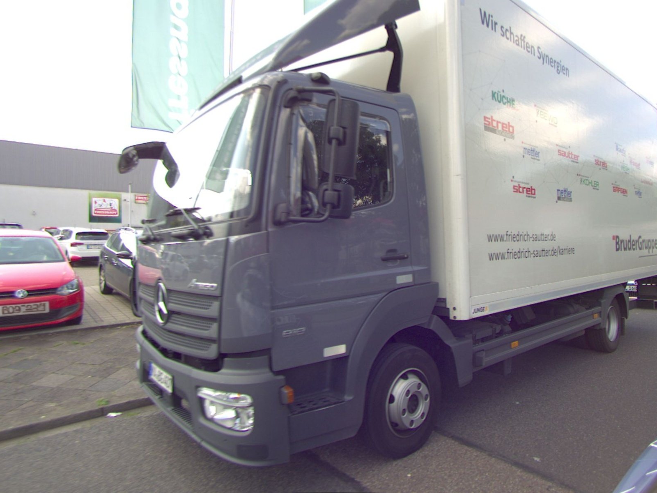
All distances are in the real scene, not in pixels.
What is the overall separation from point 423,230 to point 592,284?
9.46 feet

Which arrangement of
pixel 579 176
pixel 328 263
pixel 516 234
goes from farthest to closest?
pixel 579 176, pixel 516 234, pixel 328 263

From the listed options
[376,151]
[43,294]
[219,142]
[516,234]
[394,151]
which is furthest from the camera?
[43,294]

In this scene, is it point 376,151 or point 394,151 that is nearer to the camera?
point 394,151

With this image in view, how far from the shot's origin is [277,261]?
2.23 m

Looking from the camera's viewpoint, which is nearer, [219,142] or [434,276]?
[434,276]

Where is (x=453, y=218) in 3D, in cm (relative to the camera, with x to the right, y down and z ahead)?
(96, -21, 310)

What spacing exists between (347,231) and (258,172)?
25.9 inches

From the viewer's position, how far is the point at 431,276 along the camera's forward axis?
128 inches

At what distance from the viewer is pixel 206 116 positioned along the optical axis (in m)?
2.90

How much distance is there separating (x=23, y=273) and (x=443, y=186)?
19.5 ft

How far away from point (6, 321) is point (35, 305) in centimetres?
36

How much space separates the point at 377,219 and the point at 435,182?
2.50 feet

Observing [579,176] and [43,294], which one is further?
[43,294]

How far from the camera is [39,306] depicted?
5705 mm

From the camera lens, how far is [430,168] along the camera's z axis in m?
3.24

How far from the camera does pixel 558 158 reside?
4.10 meters

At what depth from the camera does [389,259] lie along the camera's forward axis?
9.00 feet

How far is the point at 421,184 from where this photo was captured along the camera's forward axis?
2960 millimetres

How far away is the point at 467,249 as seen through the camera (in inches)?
121

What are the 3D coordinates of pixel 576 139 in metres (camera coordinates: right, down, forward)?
(2.74, -1.13, 4.44)

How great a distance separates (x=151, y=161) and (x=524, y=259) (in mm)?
3520

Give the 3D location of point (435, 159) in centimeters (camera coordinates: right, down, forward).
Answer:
(85, -66, 320)
